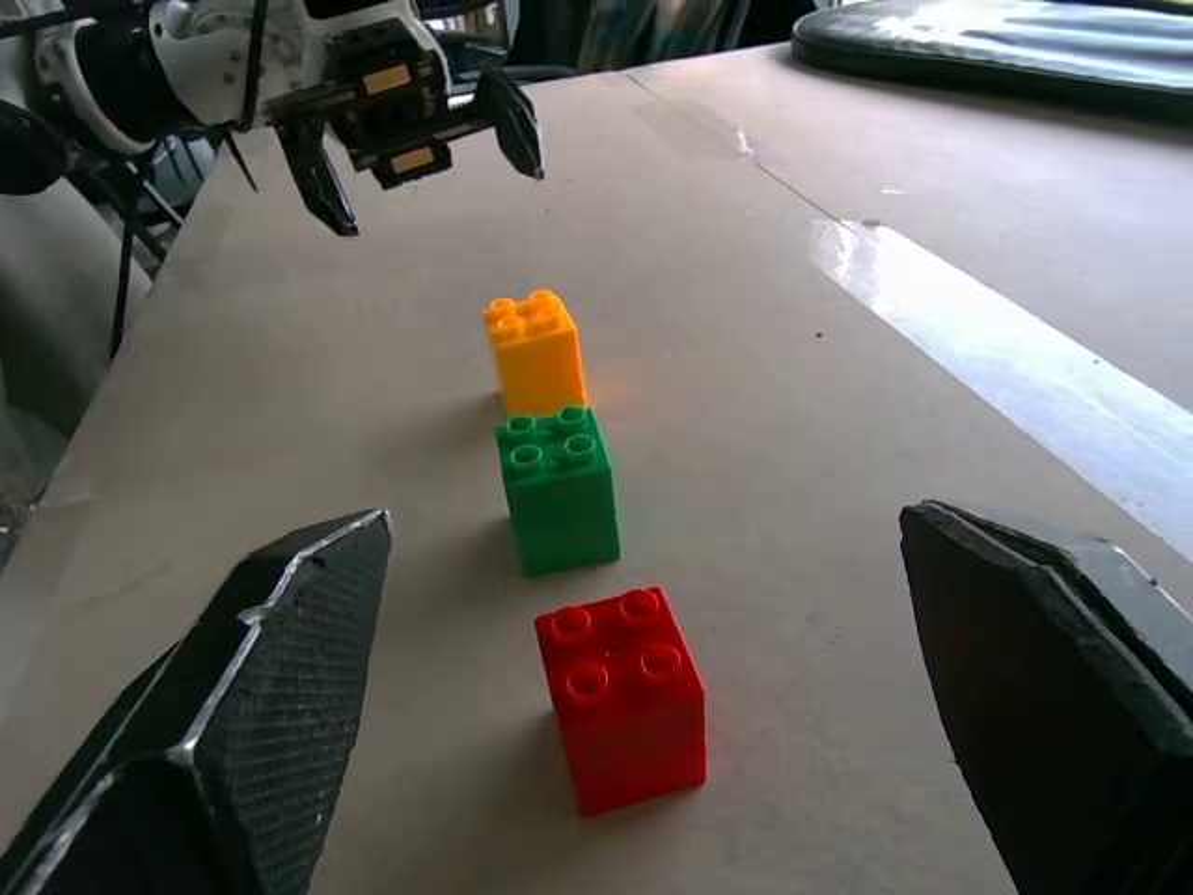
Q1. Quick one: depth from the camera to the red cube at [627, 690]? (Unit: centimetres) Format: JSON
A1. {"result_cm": 15.0}

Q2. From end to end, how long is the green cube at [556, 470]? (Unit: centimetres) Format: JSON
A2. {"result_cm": 4.6}

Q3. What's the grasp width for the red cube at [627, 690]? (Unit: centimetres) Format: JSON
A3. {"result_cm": 3.0}

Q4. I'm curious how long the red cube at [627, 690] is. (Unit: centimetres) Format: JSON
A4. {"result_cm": 4.6}

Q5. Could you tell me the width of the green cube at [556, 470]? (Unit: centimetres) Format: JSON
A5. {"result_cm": 3.0}

